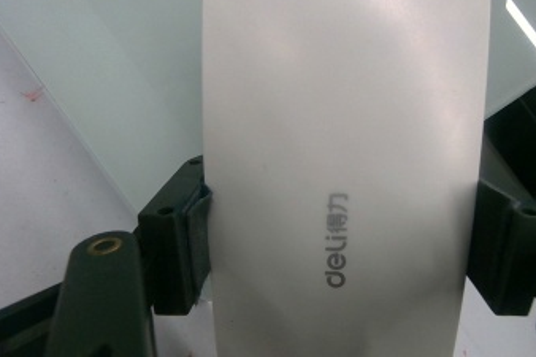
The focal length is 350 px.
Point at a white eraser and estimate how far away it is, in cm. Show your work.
Location: (344, 135)
Opposite edges: (205, 166), (478, 166)
Apparent span = 478 - 205 = 273 px
Physical span ≈ 6.4 cm
Depth = focal length × physical span / apparent span = 350 × 6.4 / 273 = 8.2 cm
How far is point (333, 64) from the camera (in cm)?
7.6
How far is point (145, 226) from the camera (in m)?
0.069
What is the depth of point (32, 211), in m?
0.131
